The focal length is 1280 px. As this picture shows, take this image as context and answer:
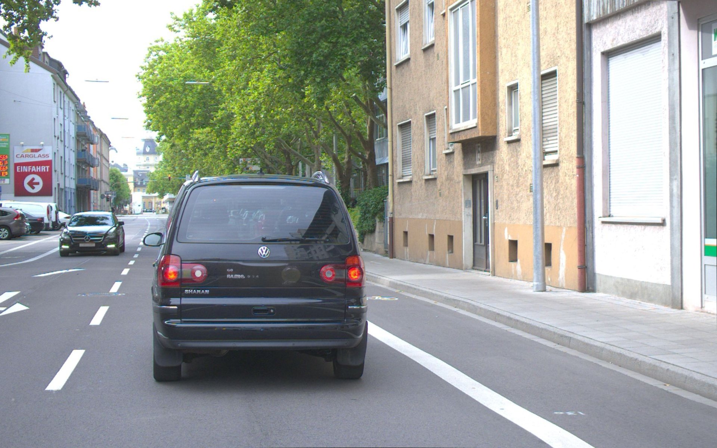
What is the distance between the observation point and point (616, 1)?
1770 cm

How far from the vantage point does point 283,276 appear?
9.52 meters

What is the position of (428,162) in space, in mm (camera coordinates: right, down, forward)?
(1721, -1357, 30591)

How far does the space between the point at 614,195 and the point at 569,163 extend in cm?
184

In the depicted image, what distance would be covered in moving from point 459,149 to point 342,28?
11150mm

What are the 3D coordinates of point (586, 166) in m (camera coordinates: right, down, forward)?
(3.41, -0.78, 18.89)

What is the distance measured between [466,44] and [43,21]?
3253 centimetres

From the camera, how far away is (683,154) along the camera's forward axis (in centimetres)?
1561

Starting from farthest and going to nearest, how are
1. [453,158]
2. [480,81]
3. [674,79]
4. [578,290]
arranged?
[453,158] → [480,81] → [578,290] → [674,79]

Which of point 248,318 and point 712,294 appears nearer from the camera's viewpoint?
point 248,318

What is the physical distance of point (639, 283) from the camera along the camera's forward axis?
17.3 m

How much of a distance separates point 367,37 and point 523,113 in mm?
15060

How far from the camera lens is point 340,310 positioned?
959 cm

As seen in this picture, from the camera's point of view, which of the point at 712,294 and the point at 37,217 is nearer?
the point at 712,294

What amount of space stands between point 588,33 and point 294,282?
1059 cm

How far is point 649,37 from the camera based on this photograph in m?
16.8

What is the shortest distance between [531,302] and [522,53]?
6.36 metres

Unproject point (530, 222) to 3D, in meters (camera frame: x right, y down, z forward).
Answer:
(3.01, 0.06, 22.12)

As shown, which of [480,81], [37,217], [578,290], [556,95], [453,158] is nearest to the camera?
[578,290]

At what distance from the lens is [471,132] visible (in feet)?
82.0

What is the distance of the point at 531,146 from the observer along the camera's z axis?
22010 mm

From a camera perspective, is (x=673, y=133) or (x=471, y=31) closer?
(x=673, y=133)

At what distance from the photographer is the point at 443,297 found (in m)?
20.0
